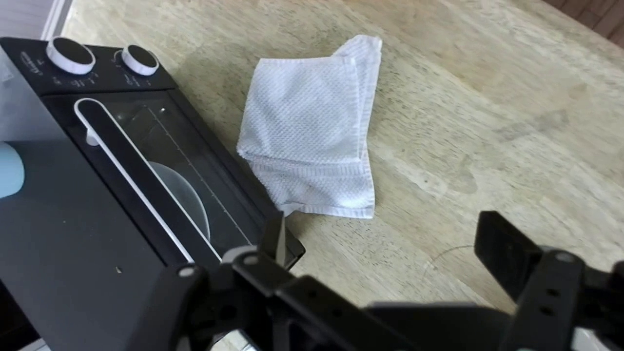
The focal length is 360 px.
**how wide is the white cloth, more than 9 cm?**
Yes

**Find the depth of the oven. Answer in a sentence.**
Looking through the camera, the oven is about 34.2 cm away.

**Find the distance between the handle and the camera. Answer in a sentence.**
Measured from the camera, the handle is 31.0 cm away.

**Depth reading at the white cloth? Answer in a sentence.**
Relative to the camera, the white cloth sits at a depth of 45.1 cm.

